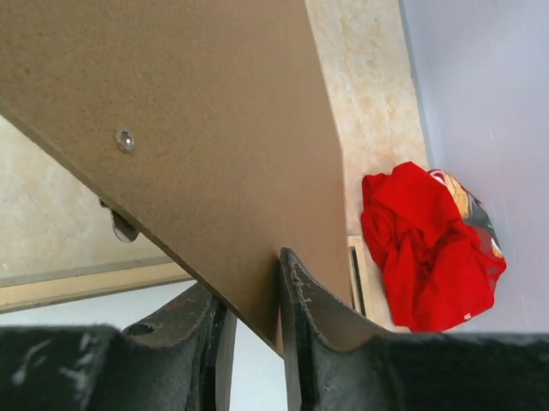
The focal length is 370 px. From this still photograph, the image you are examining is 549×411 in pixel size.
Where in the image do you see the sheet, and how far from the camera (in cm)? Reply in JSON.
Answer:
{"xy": [188, 110], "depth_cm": 10.4}

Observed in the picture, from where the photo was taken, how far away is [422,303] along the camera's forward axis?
0.503 m

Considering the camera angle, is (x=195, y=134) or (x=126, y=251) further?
(x=126, y=251)

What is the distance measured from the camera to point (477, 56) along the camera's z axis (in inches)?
22.43

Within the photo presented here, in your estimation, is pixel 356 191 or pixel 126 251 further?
pixel 356 191

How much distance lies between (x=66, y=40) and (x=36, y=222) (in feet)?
1.108

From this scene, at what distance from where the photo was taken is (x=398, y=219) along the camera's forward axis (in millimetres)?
495

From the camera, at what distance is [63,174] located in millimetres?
363

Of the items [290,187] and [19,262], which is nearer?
[290,187]

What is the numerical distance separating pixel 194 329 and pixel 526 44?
24.34 inches

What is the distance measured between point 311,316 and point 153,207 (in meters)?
0.043

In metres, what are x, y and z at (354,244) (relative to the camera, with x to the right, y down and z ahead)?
(0.108, 0.053, 0.503)

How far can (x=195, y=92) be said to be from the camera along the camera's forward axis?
0.109 metres

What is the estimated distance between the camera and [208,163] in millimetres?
109

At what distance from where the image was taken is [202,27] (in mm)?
121

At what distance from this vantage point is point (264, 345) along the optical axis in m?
0.437

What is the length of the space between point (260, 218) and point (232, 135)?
0.104ft

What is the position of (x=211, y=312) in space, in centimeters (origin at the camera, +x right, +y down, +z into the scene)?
(-1.5, 2.6, 8.8)
